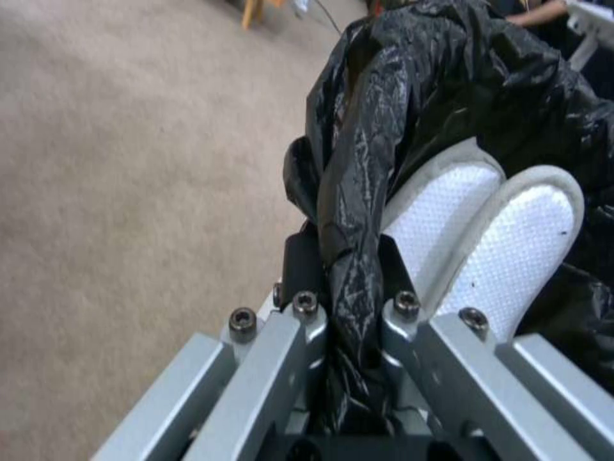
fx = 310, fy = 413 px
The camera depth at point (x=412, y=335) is 8.7 cm.
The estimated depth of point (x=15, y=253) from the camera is 52.1 cm.
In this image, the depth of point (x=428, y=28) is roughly 14.4 cm.
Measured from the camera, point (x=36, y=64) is 79.9 cm away.
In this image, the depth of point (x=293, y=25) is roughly 192.6 cm.
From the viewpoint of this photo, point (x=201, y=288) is 62.9 cm away.
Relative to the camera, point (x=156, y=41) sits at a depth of 112.1 cm.
